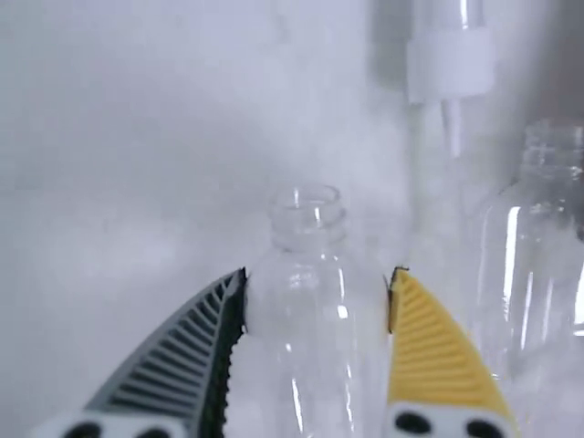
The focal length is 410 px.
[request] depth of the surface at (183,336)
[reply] The camera is separated from the surface at (183,336) by 9.9 cm.
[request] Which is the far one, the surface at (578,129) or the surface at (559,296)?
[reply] Looking at the surface at (578,129) and the surface at (559,296), the one further back is the surface at (559,296).
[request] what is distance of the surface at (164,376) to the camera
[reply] The distance from the camera to the surface at (164,376) comes out to 8.7 cm.
